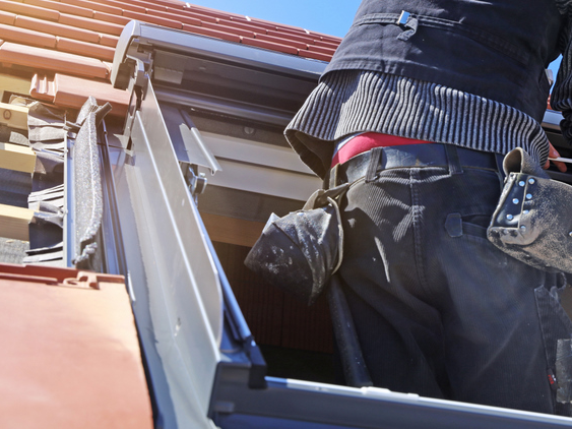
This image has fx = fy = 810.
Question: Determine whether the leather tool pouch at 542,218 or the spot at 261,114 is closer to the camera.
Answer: the leather tool pouch at 542,218

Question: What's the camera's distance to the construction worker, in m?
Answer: approximately 1.54 metres

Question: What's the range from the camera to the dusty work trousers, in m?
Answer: approximately 1.48 metres

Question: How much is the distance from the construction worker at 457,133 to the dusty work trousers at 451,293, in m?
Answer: approximately 0.30 metres

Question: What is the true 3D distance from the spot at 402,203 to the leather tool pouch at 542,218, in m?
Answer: approximately 0.26 metres

